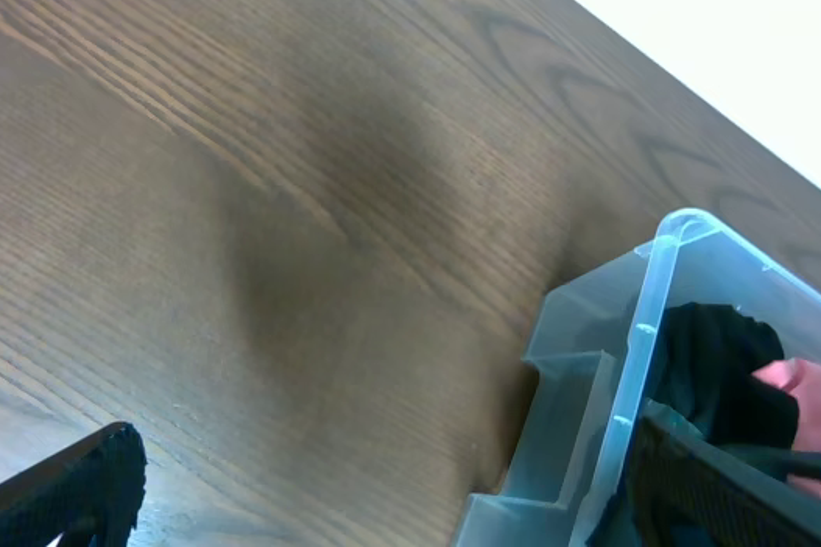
**How far left or right should I steer the arm to line up with the container at pixel (698, 265)?
A: right by 0.208 m
B: left by 0.208 m**
A: right by 0.208 m

**What is the projected distance from the fingertips to the container at pixel (698, 265) along the approach direction?
A: 0.681 m
B: 1.203 m
C: 0.218 m
D: 0.385 m**
C: 0.218 m

